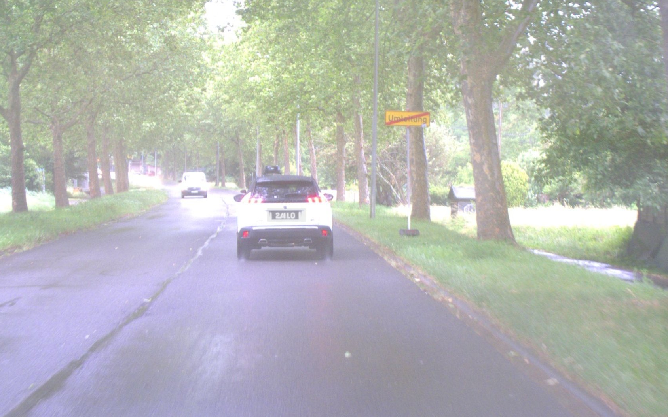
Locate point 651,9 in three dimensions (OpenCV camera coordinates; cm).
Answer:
(586, -365, 2498)

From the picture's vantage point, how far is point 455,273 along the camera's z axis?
60.1 ft

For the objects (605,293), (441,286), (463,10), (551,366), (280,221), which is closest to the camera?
(551,366)

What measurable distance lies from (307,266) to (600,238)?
102 ft

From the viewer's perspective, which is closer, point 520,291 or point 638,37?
point 520,291

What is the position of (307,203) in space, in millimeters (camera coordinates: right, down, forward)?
(-470, -89, 23717)

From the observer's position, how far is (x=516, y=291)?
1544 cm

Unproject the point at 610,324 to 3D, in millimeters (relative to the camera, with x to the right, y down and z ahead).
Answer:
(2553, 1068, 12547)

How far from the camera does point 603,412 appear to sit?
8.81 metres

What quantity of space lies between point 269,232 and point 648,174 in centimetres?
1267

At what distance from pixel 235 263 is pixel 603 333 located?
12.6 meters

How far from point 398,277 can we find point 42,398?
11102 millimetres

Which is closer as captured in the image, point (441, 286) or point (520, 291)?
point (520, 291)

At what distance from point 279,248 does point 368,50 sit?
34.0 meters

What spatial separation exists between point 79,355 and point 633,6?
18.7 metres

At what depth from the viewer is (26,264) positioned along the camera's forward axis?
2388cm

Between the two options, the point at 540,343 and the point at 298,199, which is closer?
the point at 540,343

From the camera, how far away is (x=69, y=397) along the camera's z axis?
917 cm

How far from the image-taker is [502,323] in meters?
13.5

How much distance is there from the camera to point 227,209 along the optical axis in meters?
23.7

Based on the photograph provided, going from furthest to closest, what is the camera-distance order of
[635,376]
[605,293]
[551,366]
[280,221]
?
[280,221] → [605,293] → [551,366] → [635,376]

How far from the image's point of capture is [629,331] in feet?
39.3

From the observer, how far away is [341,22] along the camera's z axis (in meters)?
52.5
